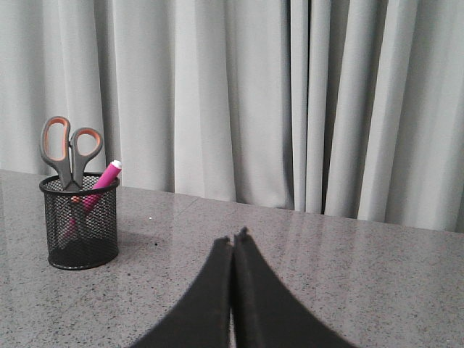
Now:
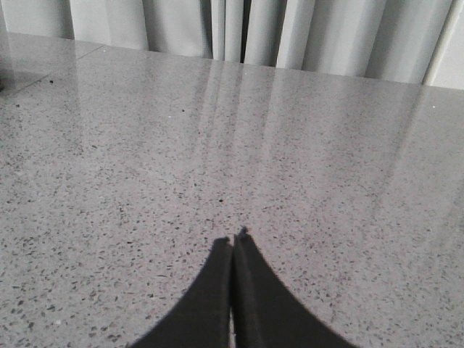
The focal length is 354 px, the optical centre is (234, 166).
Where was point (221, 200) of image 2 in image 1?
out of view
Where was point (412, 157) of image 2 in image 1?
out of view
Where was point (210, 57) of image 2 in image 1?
[292, 208]
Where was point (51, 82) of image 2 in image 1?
[156, 244]
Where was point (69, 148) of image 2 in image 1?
hidden
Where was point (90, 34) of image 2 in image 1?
[188, 188]
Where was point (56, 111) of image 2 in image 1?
[159, 280]
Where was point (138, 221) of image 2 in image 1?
out of view
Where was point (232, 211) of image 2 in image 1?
out of view
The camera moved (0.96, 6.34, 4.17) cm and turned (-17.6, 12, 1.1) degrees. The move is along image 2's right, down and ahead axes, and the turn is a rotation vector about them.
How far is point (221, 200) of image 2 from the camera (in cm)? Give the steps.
Match in image 1: out of view, so can't triangulate
Depth by eye ≈ 26.1 cm
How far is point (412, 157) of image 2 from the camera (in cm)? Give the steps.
Match in image 1: out of view, so can't triangulate
Depth by eye ≈ 36.2 cm
